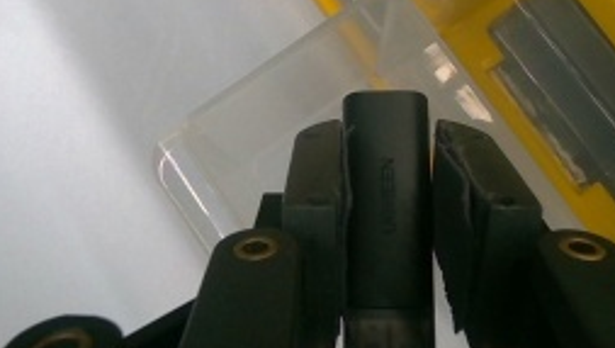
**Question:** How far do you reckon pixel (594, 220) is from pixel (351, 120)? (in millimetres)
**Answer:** 141mm

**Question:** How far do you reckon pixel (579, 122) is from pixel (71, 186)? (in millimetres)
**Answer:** 282mm

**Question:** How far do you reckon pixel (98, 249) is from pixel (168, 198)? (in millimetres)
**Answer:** 50mm

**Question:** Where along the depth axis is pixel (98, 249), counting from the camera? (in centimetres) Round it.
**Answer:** 32cm

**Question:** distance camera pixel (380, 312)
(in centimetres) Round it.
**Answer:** 9cm

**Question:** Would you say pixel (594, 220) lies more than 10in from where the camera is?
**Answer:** No

